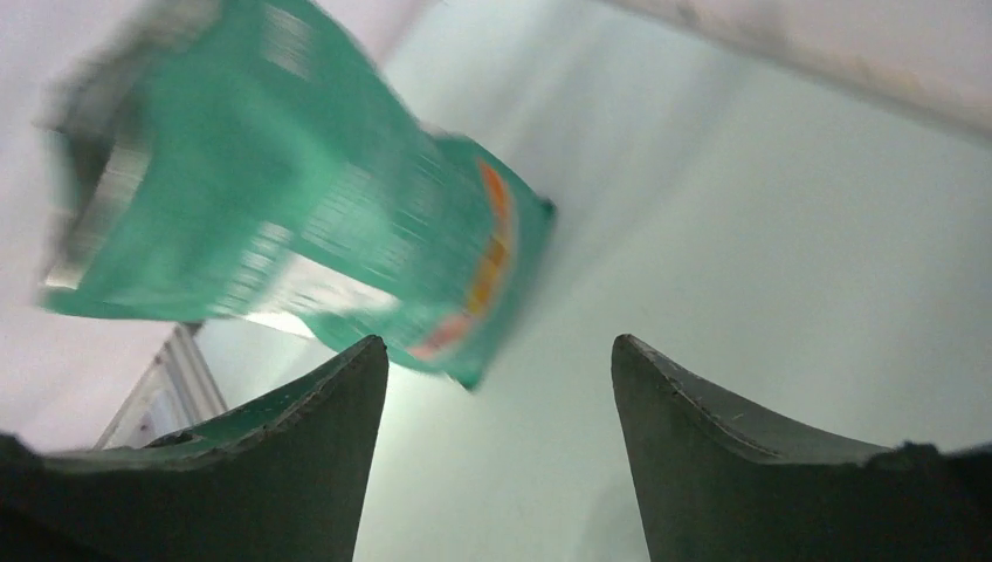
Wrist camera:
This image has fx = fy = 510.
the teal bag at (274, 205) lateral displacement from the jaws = Left 0.108 metres
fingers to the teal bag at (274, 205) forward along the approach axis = 0.100 metres
